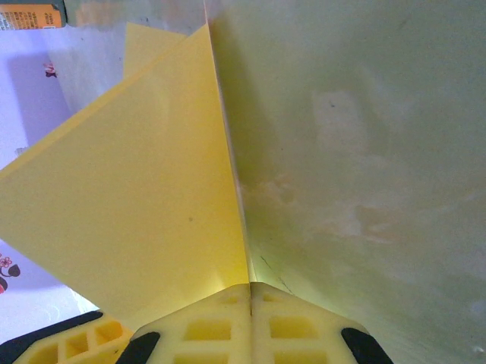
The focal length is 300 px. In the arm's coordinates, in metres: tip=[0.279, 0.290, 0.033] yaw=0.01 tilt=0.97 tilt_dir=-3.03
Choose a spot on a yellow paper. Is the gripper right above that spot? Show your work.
Yellow paper: at (122, 202)
Where the gripper would land: (298, 269)
Error right in the image ≈ -0.038 m
Error up in the image ≈ 0.025 m
Image right, in the arm's axes = (cos(yaw), sin(yaw)) = (cos(0.01), sin(0.01)) = (1.000, 0.010)
Image up, in the arm's axes = (-sin(yaw), cos(yaw)) = (-0.010, 1.000)
Move = error right · image right + error up · image up = -0.038 · (1.000, 0.010) + 0.025 · (-0.010, 1.000) = (-0.038, 0.025) m
New position = tip + move = (0.279, 0.290) + (-0.038, 0.025) = (0.241, 0.315) m
Distance to move = √((-0.038)² + 0.025²) = 0.045 m
Lined up (within 0.02 m)? 0.045 ≥ 0.02, so no
